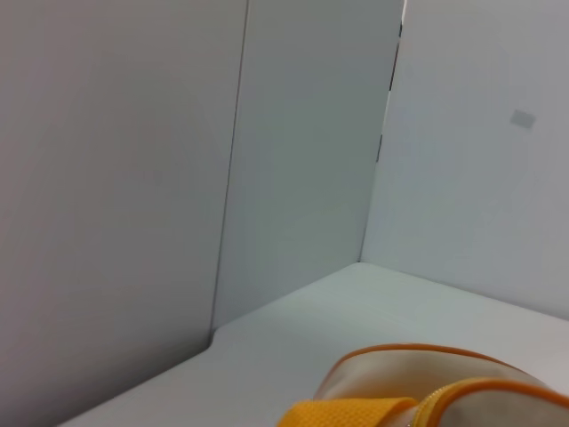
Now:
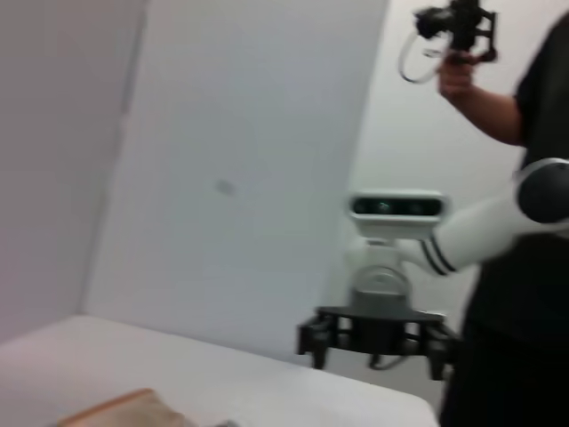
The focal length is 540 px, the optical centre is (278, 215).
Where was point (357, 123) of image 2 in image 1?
out of view
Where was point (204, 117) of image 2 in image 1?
[496, 37]
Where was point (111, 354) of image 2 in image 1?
[401, 306]
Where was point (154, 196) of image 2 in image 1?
[434, 135]
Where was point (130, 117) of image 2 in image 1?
[406, 49]
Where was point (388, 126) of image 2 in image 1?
out of view
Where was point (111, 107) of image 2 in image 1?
[389, 39]
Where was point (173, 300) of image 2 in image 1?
[457, 250]
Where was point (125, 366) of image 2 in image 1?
[420, 321]
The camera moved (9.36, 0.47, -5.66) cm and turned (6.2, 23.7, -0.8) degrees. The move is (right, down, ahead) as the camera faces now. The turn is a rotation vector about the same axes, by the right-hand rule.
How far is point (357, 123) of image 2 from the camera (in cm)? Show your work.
Same point in image 1: out of view, so can't triangulate
Estimated depth ≈ 88.7 cm
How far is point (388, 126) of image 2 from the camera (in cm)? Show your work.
Same point in image 1: out of view, so can't triangulate
Estimated depth ≈ 177.8 cm
